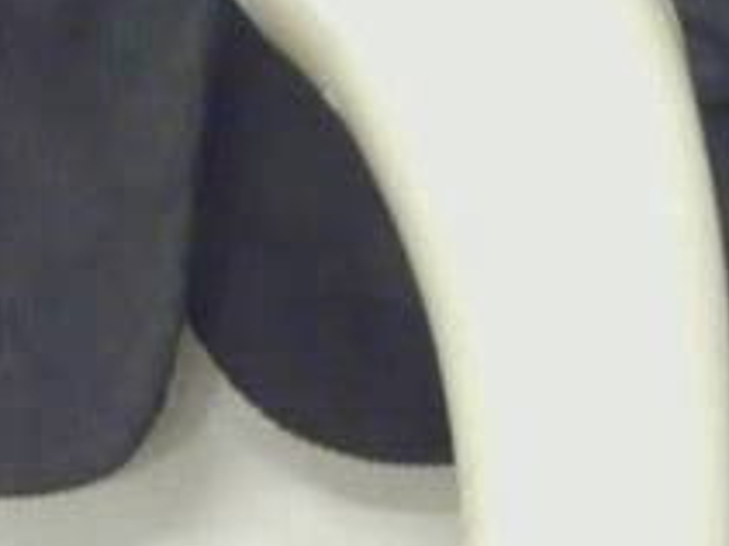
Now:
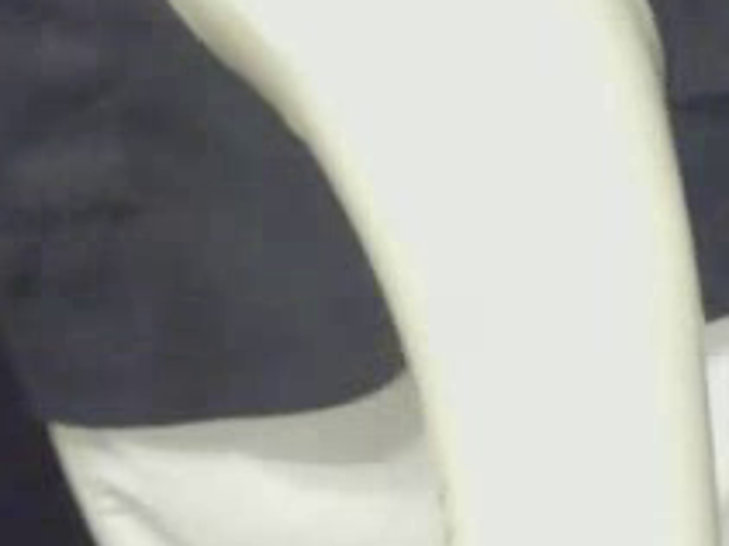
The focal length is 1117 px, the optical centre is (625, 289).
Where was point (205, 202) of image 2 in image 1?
out of view
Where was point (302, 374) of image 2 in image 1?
out of view
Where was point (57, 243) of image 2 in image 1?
out of view
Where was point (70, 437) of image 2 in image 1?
out of view
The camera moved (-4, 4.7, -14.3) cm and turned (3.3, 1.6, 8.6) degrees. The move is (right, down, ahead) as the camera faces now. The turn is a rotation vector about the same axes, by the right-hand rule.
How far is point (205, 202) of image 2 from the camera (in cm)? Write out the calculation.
Match in image 1: out of view, so can't triangulate
Depth ≈ 34.5 cm
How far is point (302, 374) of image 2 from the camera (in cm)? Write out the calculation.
Match in image 1: out of view, so can't triangulate
Depth ≈ 37.4 cm
